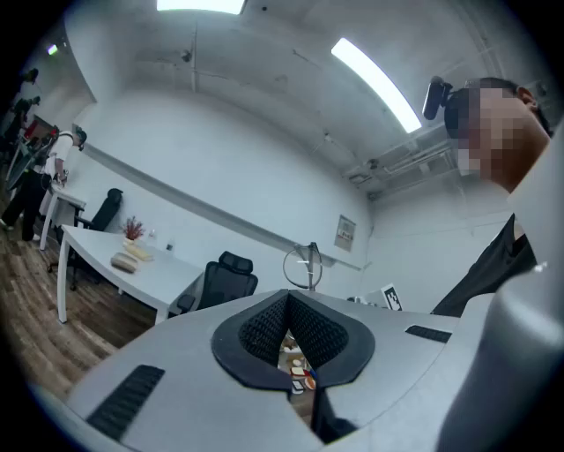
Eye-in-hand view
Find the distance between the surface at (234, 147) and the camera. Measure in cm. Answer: 155.9 cm
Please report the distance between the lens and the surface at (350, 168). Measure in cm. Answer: 213.1 cm
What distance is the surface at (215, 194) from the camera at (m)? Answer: 1.404 m
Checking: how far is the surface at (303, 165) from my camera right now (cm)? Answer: 195.4 cm
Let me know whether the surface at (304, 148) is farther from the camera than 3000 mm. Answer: nope
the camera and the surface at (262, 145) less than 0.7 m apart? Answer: nope
